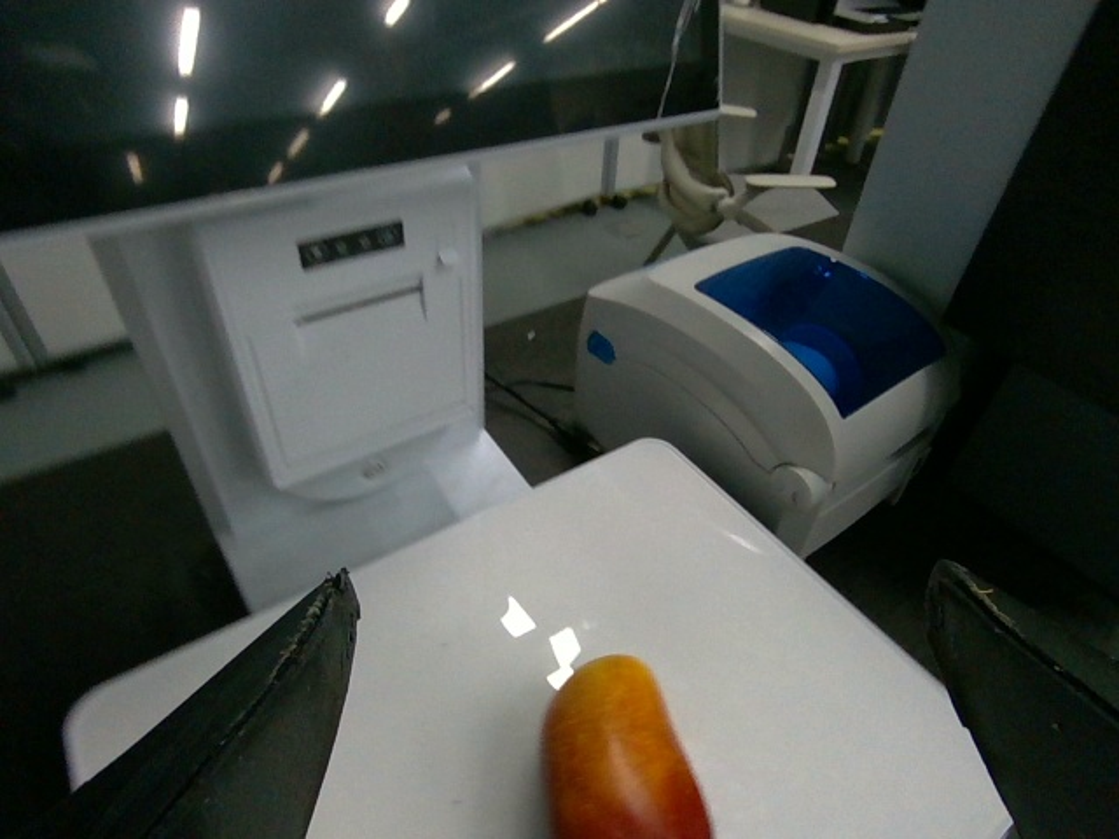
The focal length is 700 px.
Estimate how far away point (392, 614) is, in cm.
36.7
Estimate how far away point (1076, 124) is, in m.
0.379
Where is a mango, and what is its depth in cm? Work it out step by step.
Position in the image: (621, 761)
Endpoints: (544, 754), (680, 745)
Span in the image = √((680 - 544)² + (754 - 745)²) = 136 px
Real span ≈ 5.4 cm
Depth = focal length × real span / span in the image = 700 × 5.4 / 136 = 27.8 cm
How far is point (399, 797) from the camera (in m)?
0.297
